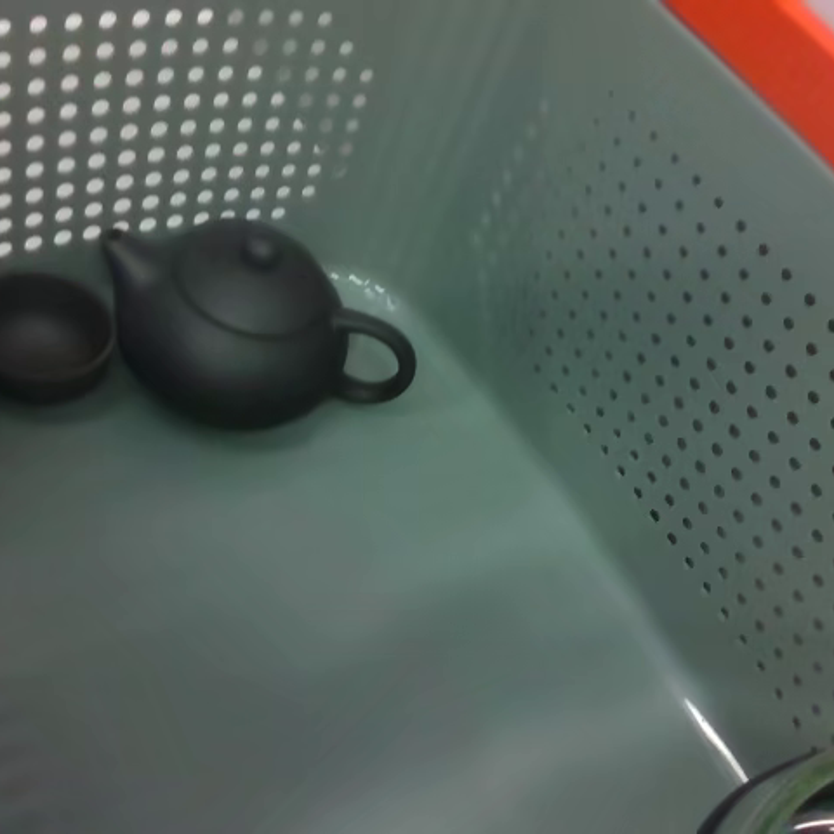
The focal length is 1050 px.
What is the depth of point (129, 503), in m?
0.354
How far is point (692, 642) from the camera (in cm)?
37.9
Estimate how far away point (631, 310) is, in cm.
36.1
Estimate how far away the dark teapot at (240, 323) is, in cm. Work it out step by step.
Actual span ≈ 8.3 cm
Edge pixels: (118, 335), (359, 312)
Span in the image = √((359 - 118)² + (335 - 312)²) = 242 px
Depth = focal length × actual span / span in the image = 1050 × 8.3 / 242 = 36.0 cm
